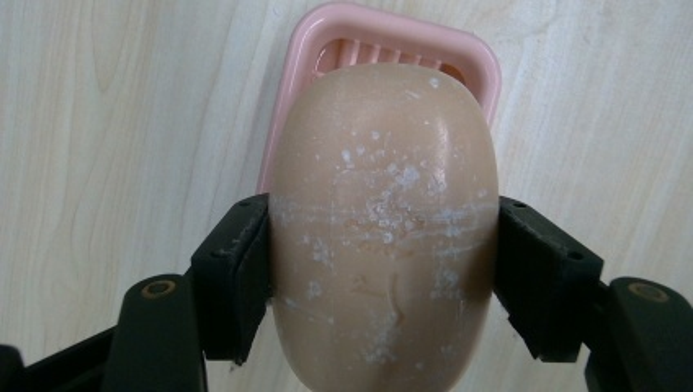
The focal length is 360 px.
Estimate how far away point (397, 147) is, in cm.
7.3
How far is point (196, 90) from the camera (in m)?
0.17
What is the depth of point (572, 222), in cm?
17.6
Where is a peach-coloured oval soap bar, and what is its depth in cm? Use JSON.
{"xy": [383, 187], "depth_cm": 7.3}
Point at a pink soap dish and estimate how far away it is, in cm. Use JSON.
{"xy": [347, 35], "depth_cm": 13.7}
